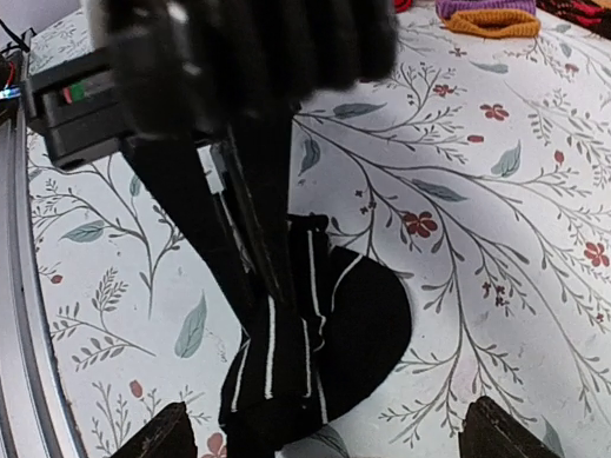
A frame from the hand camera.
Looking through the camera, the point at (x=84, y=219) is about 0.216 m away.
Seen from the camera, the point at (x=592, y=337) lies at a depth of 0.132 m.
Judging by eye, the point at (x=317, y=204) is 0.194 m from the camera.
The z-distance from the camera to the point at (x=444, y=150) is 0.201 m.
The depth of the point at (x=28, y=227) is 0.223 m.
A string stretched from the point at (x=28, y=227) to the point at (x=444, y=150) would measure 0.261 m.
The depth at the point at (x=73, y=425) is 0.147 m.
